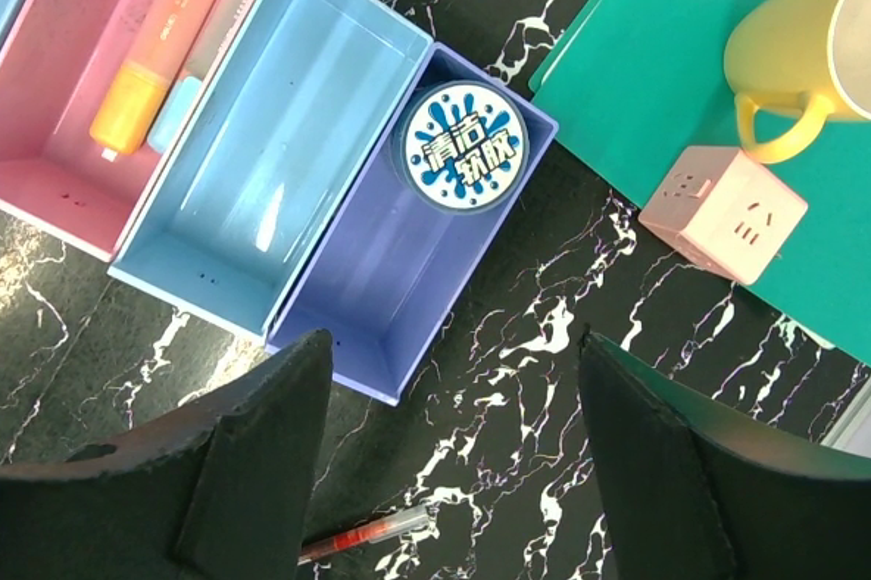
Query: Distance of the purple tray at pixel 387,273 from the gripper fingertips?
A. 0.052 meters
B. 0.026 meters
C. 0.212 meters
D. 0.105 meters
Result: C
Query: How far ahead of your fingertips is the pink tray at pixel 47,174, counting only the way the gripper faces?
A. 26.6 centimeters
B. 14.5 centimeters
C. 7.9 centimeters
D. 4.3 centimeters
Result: B
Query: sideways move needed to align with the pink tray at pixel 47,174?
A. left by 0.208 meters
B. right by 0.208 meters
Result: A
